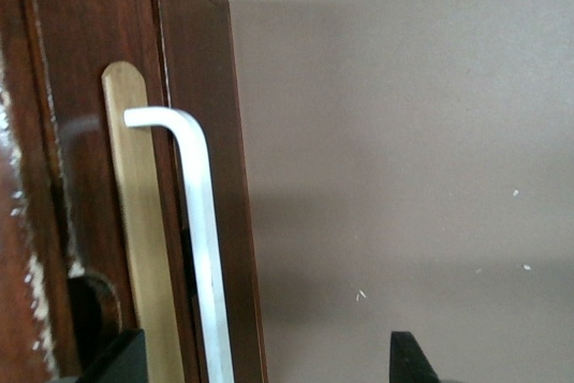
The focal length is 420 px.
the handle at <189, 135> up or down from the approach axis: Up.
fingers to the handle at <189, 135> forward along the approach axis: 1.3 cm.
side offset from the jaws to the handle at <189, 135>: Left 3.2 cm.
